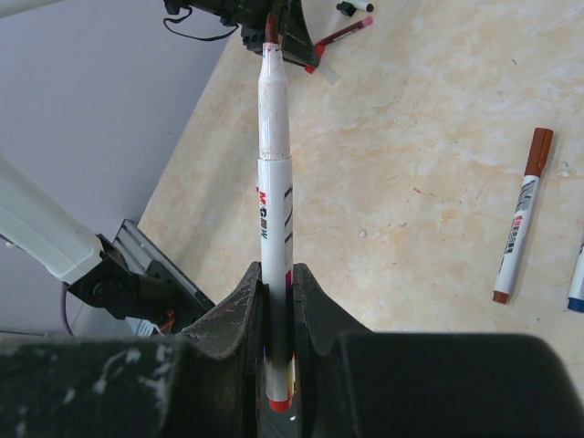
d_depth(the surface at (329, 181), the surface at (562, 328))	18.3 cm.
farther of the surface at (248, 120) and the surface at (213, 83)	The surface at (213, 83).
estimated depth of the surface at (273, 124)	9.7 cm.
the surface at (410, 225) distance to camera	33.2 cm.
